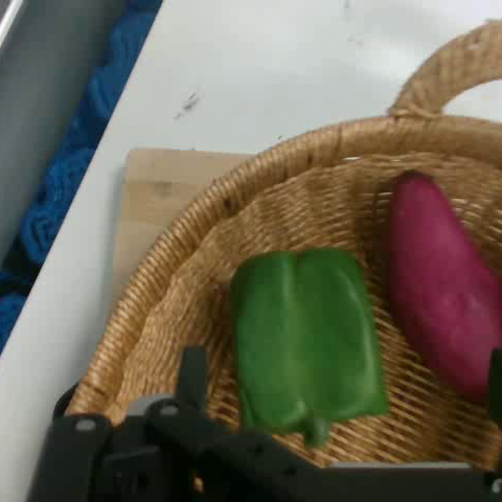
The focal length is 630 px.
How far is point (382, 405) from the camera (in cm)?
25.6
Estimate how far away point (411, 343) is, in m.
0.303
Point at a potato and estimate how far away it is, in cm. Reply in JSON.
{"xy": [453, 309], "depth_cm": 27.7}
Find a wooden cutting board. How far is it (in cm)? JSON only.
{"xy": [162, 180], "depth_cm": 35.6}
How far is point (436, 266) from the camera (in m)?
0.281
